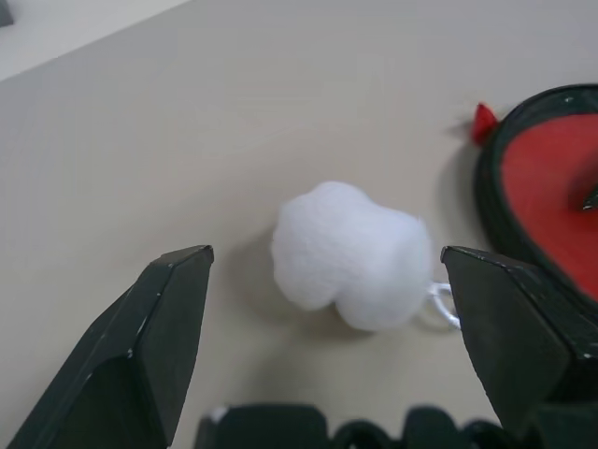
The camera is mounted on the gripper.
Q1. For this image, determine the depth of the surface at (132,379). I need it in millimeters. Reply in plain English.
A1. Measured from the camera, the surface at (132,379) is 60 millimeters away.

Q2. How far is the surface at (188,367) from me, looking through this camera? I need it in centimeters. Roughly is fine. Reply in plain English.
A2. The surface at (188,367) has a depth from the camera of 8 centimeters.

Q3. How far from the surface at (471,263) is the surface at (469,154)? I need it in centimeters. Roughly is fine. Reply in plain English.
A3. As the crow flies, the surface at (469,154) to the surface at (471,263) is 13 centimeters.

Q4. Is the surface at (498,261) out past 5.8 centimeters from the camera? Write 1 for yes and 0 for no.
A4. 1

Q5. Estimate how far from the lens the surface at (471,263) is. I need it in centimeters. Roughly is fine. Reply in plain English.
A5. The range from the camera to the surface at (471,263) is 9 centimeters.

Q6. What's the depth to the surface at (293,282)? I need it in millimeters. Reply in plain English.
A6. Looking through the camera, the surface at (293,282) is about 128 millimeters away.

